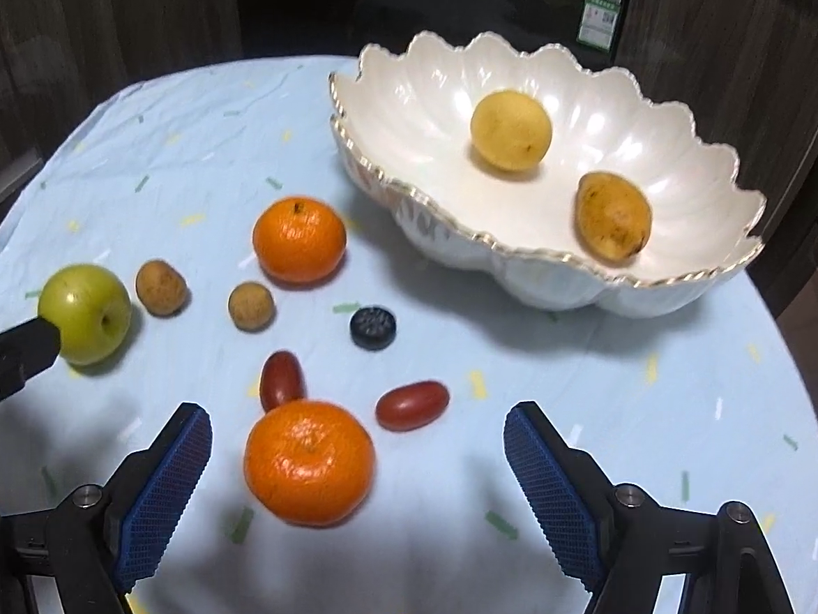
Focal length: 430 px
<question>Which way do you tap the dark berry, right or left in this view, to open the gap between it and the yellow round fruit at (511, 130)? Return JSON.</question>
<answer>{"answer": "left"}</answer>
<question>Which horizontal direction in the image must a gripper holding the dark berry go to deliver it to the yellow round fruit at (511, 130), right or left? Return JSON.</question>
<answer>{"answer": "right"}</answer>
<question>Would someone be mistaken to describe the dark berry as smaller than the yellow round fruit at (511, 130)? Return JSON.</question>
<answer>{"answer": "no"}</answer>
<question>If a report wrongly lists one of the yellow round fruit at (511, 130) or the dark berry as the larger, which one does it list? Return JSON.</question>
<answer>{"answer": "the dark berry"}</answer>
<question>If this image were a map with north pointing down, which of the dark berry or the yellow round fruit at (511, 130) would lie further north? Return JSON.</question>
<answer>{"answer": "the dark berry"}</answer>
